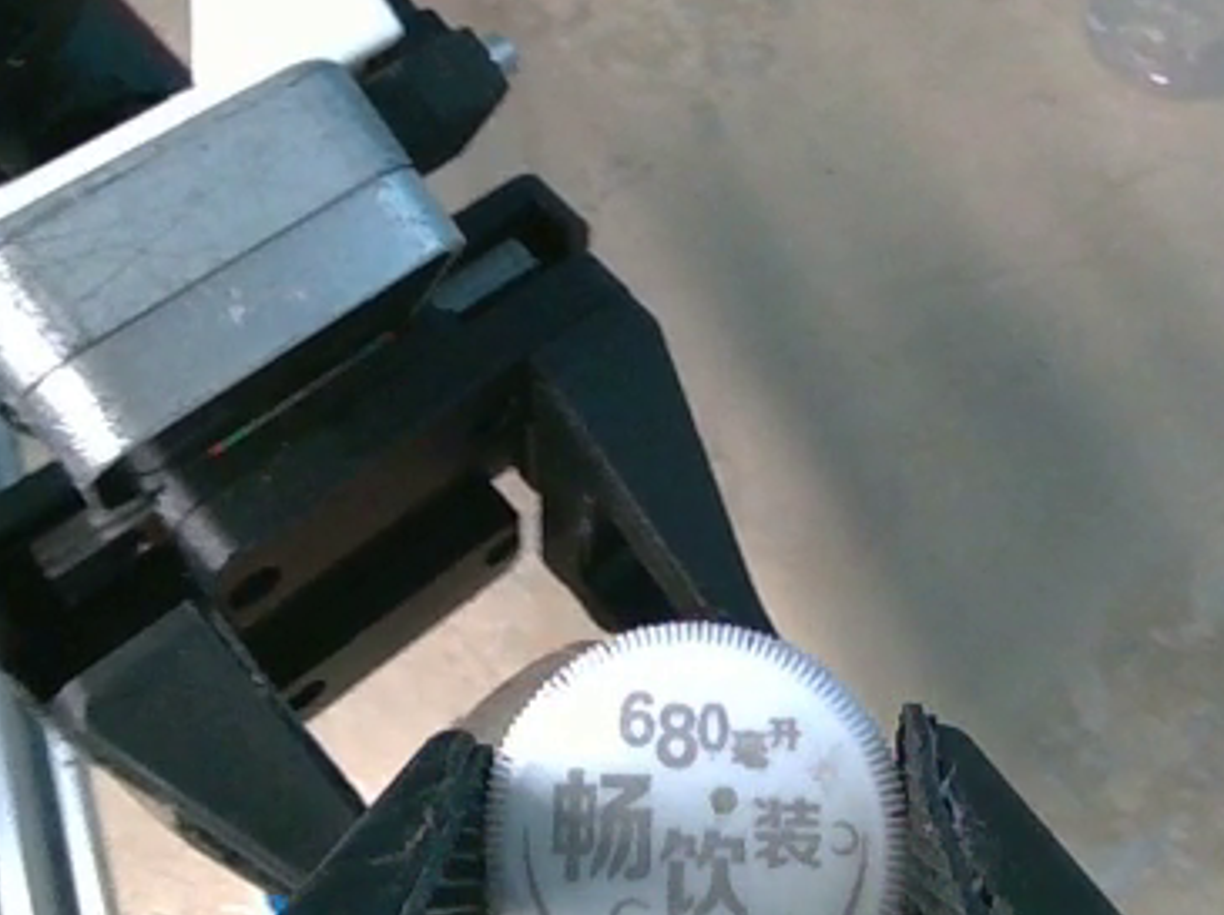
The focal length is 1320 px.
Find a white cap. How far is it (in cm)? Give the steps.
Location: (695, 792)
Endpoints: (491, 859), (900, 859)
Size in the image = 900 - 491 = 409 px
Actual size: about 2.7 cm
Depth = focal length * actual size / size in the image = 1320 * 2.7 / 409 = 8.7 cm
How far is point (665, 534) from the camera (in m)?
0.181
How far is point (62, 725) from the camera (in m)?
0.158
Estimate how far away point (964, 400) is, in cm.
38.5
